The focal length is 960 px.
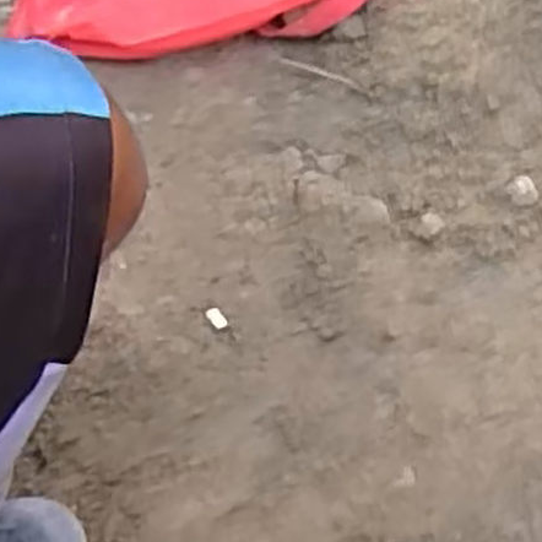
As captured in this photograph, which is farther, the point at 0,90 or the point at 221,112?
the point at 221,112

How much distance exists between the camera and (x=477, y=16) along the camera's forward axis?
0.901 metres

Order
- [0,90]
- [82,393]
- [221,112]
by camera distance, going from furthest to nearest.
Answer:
[221,112]
[82,393]
[0,90]

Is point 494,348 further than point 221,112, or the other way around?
point 221,112

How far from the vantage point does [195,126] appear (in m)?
0.895

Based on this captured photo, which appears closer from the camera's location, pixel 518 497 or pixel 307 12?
pixel 518 497

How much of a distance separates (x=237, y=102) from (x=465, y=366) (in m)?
0.327

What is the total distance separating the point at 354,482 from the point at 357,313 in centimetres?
13.4

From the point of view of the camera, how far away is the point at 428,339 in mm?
765

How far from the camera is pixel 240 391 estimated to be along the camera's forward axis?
77.1 cm

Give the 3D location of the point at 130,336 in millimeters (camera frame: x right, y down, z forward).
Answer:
(-111, 51, 805)

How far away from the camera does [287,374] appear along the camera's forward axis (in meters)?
0.773

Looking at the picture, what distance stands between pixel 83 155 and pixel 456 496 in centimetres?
44.4

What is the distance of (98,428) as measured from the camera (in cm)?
77.3

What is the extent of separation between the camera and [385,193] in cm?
86.8

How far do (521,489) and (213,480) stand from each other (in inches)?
8.95

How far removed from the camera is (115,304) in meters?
0.821

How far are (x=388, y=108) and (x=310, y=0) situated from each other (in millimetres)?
121

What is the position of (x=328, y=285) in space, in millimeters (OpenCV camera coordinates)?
(48, 11, 808)

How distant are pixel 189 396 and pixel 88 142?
0.401 metres

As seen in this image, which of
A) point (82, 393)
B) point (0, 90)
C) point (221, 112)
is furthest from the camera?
point (221, 112)

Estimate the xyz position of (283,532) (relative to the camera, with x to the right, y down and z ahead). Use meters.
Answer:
(0.011, 0.188, 0.729)

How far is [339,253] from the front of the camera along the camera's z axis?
824 mm
